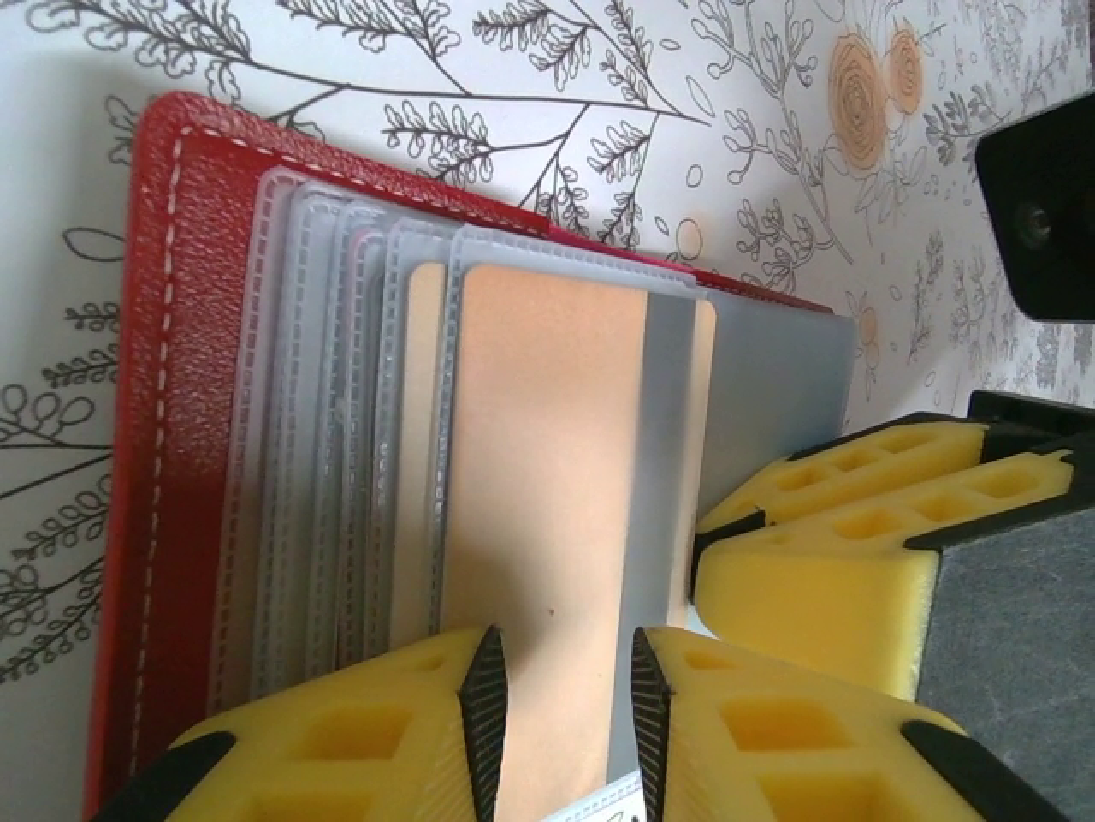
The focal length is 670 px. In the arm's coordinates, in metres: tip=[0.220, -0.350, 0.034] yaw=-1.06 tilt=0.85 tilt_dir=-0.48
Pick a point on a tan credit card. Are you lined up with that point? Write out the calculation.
Tan credit card: at (539, 480)
Spot straight below the gripper: (525, 639)
Gap right in the picture ≈ 0.002 m
Gap up in the picture ≈ 0.024 m
Picture right, in the arm's axes = (cos(yaw), sin(yaw)) = (cos(-1.06), sin(-1.06)) = (0.489, -0.872)
Picture up, in the arm's axes = (-sin(yaw), cos(yaw)) = (0.872, 0.489)
Move = gap right × picture right + gap up × picture up = 0.002 × (0.489, -0.872) + 0.024 × (0.872, 0.489) = (0.022, 0.010) m
Target = tip + move = (0.220, -0.350) + (0.022, 0.010) = (0.242, -0.340) m
Length of the move = √(0.022² + 0.010²) = 0.024 m
Lined up (within 0.02 m)? 0.024 ≥ 0.02, so no
